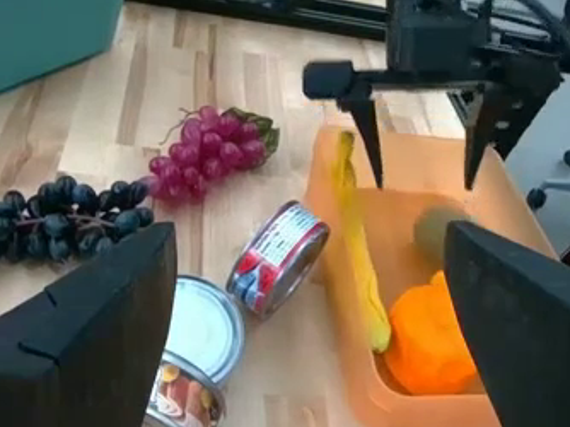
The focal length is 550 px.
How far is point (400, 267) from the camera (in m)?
0.49
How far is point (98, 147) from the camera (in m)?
0.52
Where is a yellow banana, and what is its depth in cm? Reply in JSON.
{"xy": [374, 318], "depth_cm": 38.9}
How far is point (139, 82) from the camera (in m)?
0.61
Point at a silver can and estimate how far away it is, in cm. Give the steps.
Position in the image: (277, 260)
Endpoints: (242, 303), (312, 215)
Span in pixels = sqrt((312 - 242)**2 + (303 - 215)**2) = 112 px
Real span ~ 7.9 cm
Depth = focal length * real span / span in pixels = 550 * 7.9 / 112 = 38.8 cm
